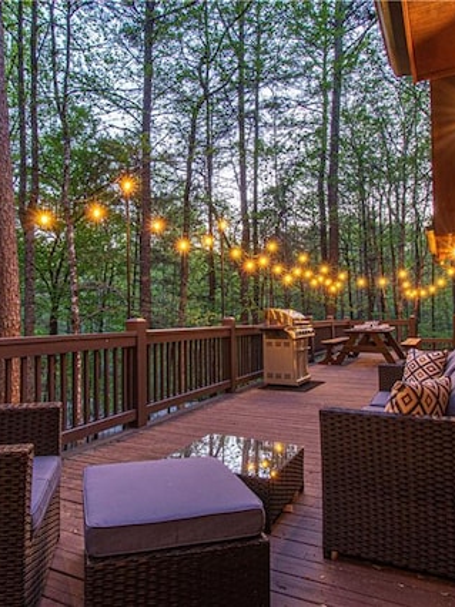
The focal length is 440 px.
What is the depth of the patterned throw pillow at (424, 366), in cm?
336.3
